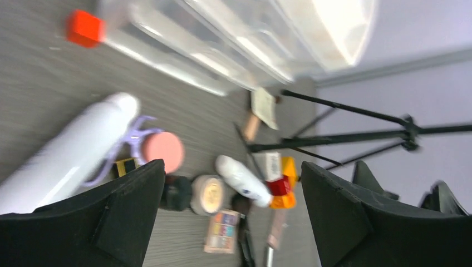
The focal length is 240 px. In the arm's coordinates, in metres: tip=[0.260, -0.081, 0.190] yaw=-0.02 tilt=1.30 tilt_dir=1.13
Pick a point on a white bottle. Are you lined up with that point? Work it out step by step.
White bottle: at (46, 180)
Spot straight below the gripper: (92, 172)
Offset right in the picture: about -0.051 m
Offset up in the picture: about -0.010 m
Picture right, in the arm's axes = (cos(yaw), sin(yaw)) = (cos(-0.02), sin(-0.02)) = (1.000, -0.020)
Picture up, in the arm's axes = (-sin(yaw), cos(yaw)) = (0.020, 1.000)
Move = offset right * picture right + offset up * picture up = -0.051 * (1.000, -0.020) + (-0.010) * (0.020, 1.000) = (-0.051, -0.009) m
Goal = tip + move = (0.260, -0.081) + (-0.051, -0.009) = (0.209, -0.090) m
Distance to move = sqrt((-0.051)^2 + (-0.009)^2) = 0.052 m
Lined up (within 0.02 m)? 0.052 >= 0.02, so no
